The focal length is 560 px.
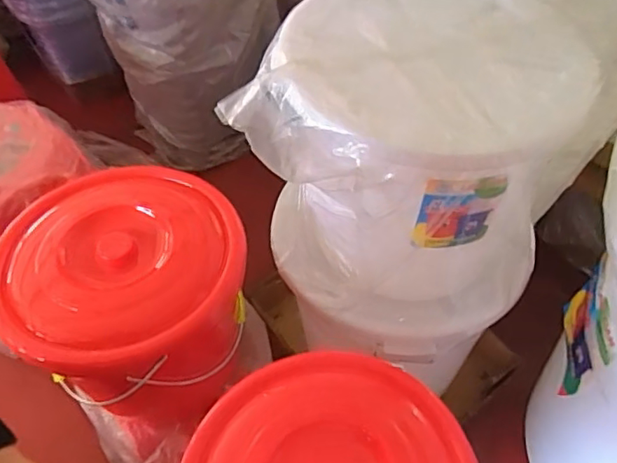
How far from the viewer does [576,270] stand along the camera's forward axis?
4.838 ft

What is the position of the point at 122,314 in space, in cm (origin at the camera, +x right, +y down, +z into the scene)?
(-24.4, 11.0, 75.9)

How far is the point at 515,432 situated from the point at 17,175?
113.8 cm

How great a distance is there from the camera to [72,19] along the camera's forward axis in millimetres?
1708

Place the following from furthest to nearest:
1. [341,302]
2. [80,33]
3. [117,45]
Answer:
[80,33], [117,45], [341,302]

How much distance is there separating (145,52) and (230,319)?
82.6cm

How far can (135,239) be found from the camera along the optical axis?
0.803 meters

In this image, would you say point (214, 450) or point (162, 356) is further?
point (162, 356)

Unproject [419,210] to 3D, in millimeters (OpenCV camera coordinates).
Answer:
(136, -26, 678)

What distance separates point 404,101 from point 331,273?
337mm

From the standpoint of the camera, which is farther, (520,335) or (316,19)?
(520,335)

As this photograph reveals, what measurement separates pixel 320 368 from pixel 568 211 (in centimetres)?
99.4

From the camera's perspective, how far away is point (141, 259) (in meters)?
0.791

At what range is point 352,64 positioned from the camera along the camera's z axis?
0.686 meters

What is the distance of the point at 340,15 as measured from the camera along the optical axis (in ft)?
2.488

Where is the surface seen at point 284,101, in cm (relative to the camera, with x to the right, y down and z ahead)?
(-2.7, -15.1, 65.5)

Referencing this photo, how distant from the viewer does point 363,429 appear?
2.039ft

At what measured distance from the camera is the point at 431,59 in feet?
2.283

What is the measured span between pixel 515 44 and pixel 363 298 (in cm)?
42.3

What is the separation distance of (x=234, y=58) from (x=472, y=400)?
1.055m

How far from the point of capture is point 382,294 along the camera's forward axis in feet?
2.940

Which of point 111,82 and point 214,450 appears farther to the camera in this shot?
point 111,82

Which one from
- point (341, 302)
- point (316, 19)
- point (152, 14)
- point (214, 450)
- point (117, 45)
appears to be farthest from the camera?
point (117, 45)
